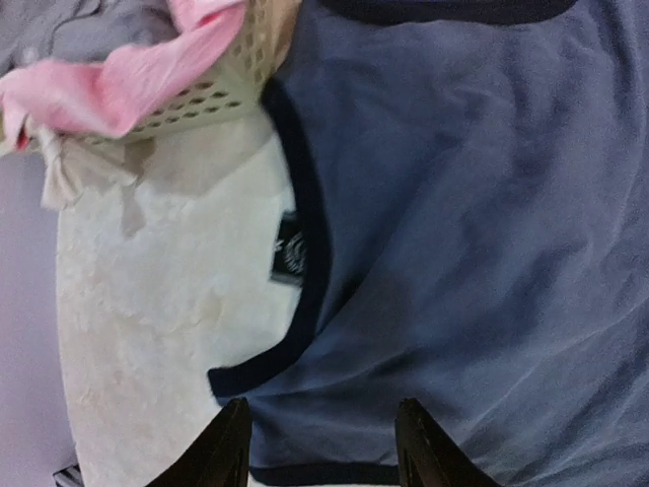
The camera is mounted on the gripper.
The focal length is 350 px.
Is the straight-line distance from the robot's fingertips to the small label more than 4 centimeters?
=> Yes
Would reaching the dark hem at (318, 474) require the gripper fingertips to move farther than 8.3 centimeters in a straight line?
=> Yes
